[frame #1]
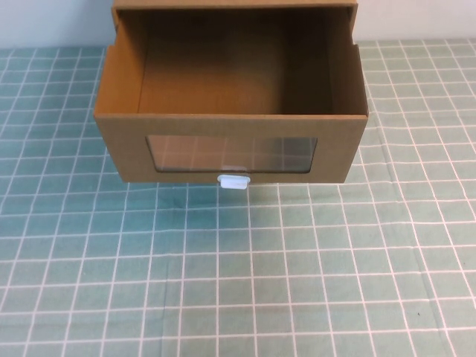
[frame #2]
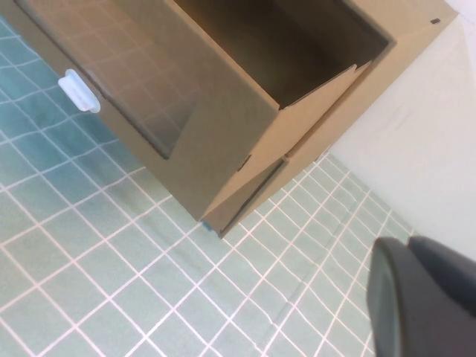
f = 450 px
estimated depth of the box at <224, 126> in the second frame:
267mm
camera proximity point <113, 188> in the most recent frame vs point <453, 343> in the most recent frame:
point <453, 343> in the most recent frame
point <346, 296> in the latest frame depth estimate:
569mm
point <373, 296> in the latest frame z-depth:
110mm
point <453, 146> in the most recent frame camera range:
662mm
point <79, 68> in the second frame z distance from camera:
342mm
